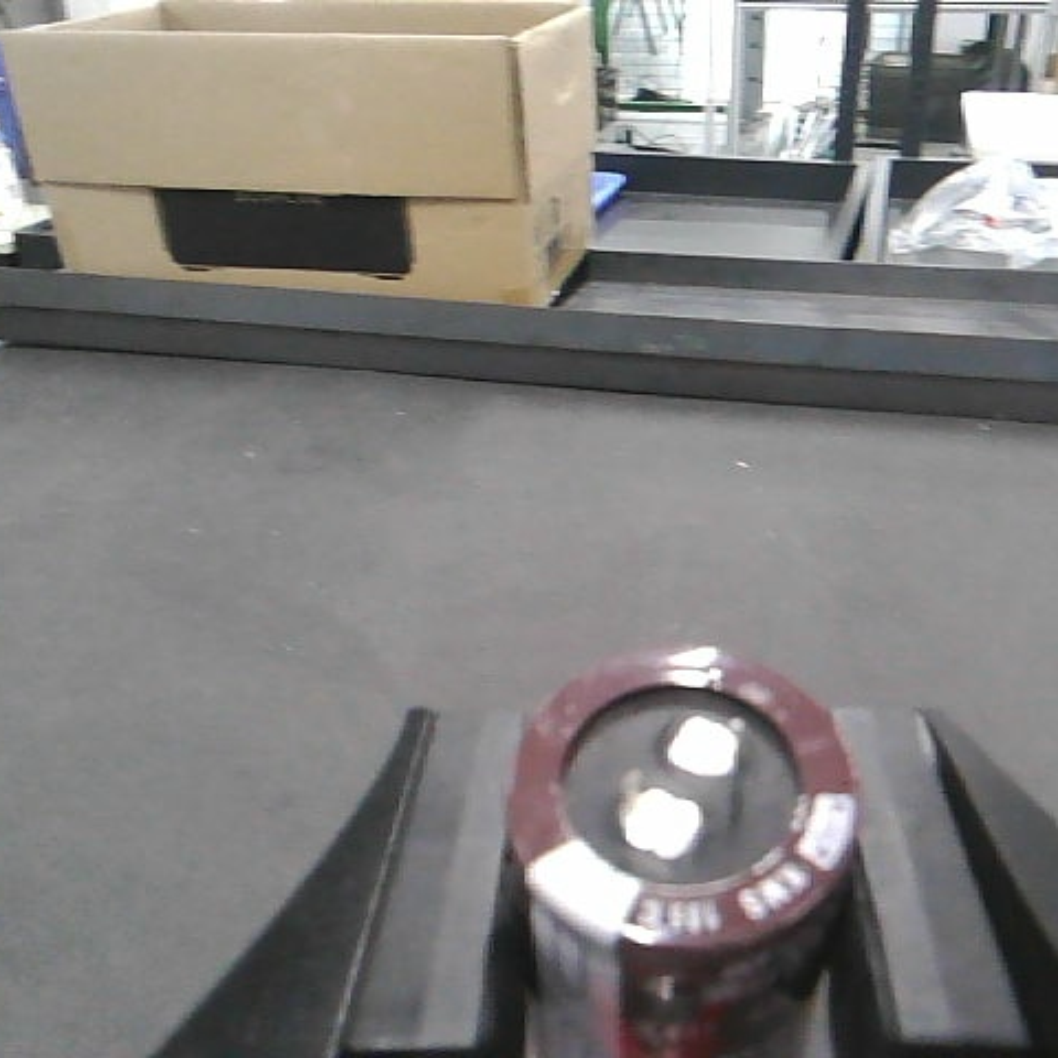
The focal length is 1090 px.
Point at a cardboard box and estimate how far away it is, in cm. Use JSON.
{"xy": [303, 137], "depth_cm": 94.2}
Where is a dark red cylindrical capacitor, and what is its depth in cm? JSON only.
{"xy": [679, 823], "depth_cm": 9.3}
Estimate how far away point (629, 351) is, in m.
0.95
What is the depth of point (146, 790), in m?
0.57
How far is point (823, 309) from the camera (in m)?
1.10
